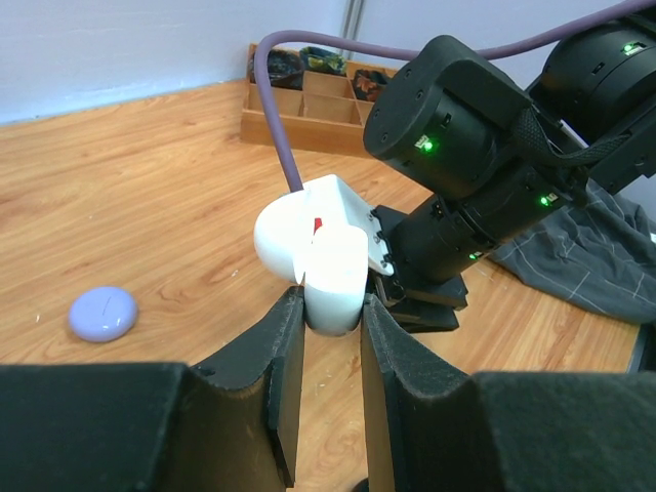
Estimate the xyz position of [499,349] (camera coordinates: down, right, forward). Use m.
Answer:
(0.101, 0.168, 0.405)

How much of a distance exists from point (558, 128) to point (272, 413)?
0.691 feet

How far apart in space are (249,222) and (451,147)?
0.984ft

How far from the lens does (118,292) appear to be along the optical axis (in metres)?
0.335

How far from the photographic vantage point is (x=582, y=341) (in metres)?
0.435

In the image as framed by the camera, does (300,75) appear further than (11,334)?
Yes

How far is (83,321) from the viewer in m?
0.310

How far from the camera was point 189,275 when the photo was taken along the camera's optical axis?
0.387m

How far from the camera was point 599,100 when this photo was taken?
196 millimetres

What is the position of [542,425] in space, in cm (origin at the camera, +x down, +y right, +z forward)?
(1.4, 1.6, 3.1)

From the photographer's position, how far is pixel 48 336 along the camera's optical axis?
1.033ft

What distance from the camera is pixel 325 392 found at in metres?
0.332

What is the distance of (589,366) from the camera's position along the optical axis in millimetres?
415

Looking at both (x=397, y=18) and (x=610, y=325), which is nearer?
(x=610, y=325)

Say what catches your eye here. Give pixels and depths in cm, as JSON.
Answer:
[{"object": "charging case", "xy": [308, 241], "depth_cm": 13.0}]

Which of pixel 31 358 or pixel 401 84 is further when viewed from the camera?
pixel 31 358

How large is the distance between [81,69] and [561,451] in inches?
26.73

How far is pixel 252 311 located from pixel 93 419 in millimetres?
351
